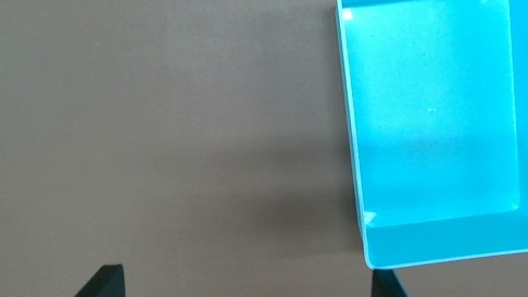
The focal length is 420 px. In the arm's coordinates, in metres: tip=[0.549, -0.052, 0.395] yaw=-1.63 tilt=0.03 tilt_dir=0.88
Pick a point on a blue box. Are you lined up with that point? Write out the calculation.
Blue box: at (428, 113)
Spot straight below the gripper: (276, 141)
Gap right in the picture ≈ 0.199 m
Gap up in the picture ≈ 0.035 m
Picture right, in the arm's axes = (cos(yaw), sin(yaw)) = (cos(-1.63), sin(-1.63)) = (-0.059, -0.998)
Picture up, in the arm's axes = (-sin(yaw), cos(yaw)) = (0.998, -0.059)
Move = gap right × picture right + gap up × picture up = 0.199 × (-0.059, -0.998) + 0.035 × (0.998, -0.059) = (0.023, -0.201) m
Goal = tip + move = (0.549, -0.052) + (0.023, -0.201) = (0.572, -0.253) m
Distance to move = √(0.023² + (-0.201)²) = 0.202 m
Lined up (within 0.02 m)? 0.202 ≥ 0.02, so no
